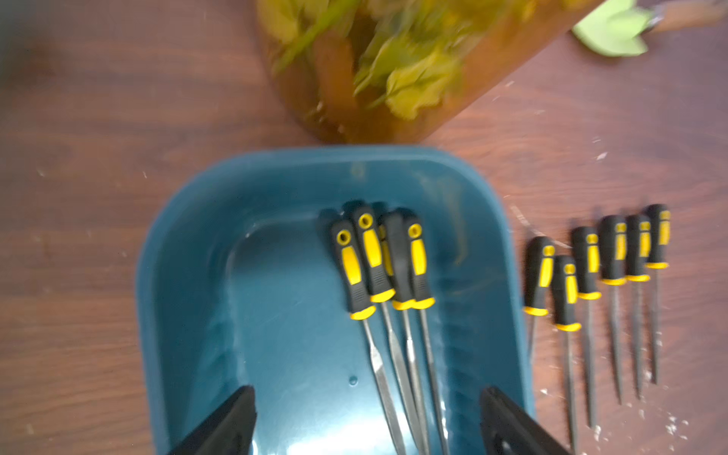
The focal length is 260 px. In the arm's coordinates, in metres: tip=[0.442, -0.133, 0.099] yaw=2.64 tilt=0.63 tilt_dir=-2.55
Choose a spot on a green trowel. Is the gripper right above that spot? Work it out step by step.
Green trowel: at (610, 30)
Spot straight below the gripper: (327, 337)
Gap right in the image ~ 0.282 m
Gap up in the image ~ 0.268 m
Image right, in the arm's axes = (cos(yaw), sin(yaw)) = (cos(2.64), sin(2.64)) = (-0.877, 0.481)
Image up, in the arm's axes = (-sin(yaw), cos(yaw)) = (-0.481, -0.877)
Move = gap right * image right + gap up * image up = 0.282 * (-0.877, 0.481) + 0.268 * (-0.481, -0.877) = (-0.376, -0.099) m
Goal = tip + move = (0.442, -0.133) + (-0.376, -0.099) = (0.066, -0.232) m
Distance to move = sqrt((-0.376)**2 + (-0.099)**2) = 0.389 m
Lined up (within 0.02 m)? 0.389 >= 0.02, so no
